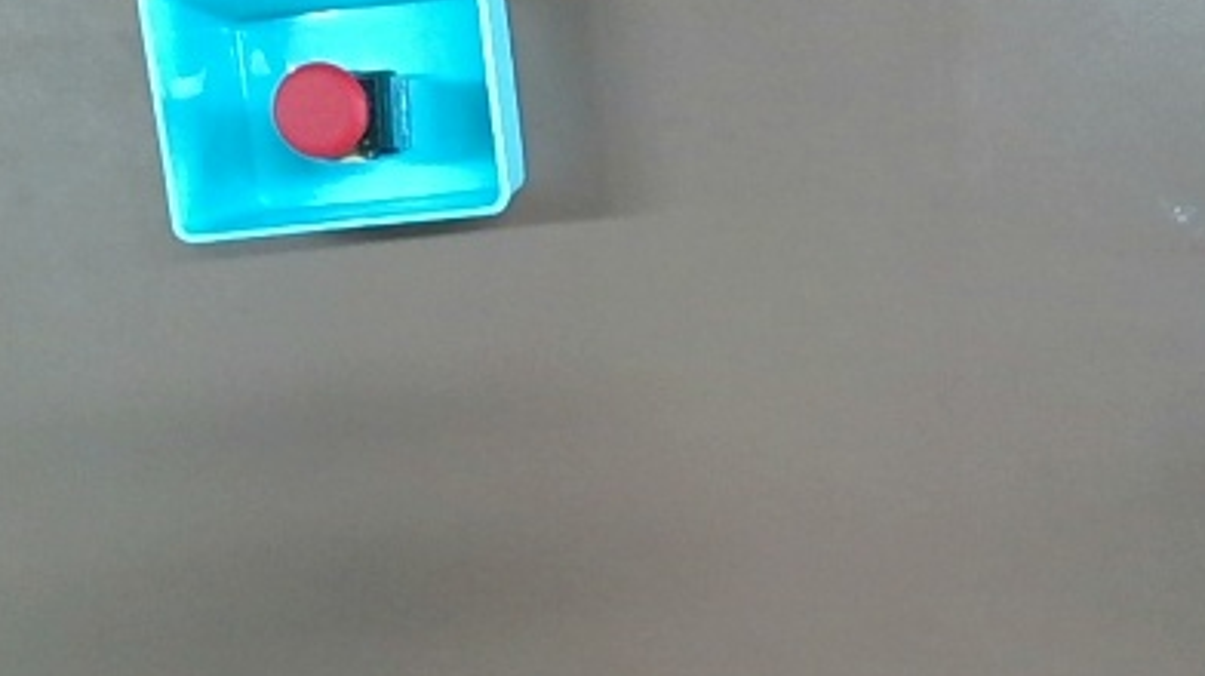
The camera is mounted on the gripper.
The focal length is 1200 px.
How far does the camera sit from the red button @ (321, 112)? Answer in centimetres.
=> 48 centimetres.
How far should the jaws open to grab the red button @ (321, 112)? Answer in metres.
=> About 0.04 metres.
